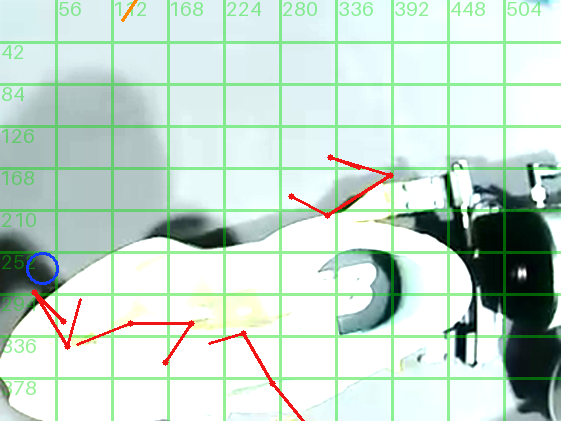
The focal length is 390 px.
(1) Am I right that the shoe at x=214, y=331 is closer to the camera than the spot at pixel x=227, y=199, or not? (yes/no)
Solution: yes
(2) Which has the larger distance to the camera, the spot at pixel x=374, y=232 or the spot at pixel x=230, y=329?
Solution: spot at pixel x=374, y=232
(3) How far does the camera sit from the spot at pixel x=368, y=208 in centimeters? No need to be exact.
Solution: 25
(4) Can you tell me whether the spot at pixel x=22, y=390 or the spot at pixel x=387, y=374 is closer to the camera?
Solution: spot at pixel x=22, y=390
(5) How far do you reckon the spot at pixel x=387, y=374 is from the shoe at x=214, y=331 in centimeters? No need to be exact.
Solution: 20
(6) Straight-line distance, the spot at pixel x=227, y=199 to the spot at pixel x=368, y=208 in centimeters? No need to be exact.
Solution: 10
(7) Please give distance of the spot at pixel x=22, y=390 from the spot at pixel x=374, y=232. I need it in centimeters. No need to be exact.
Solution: 23
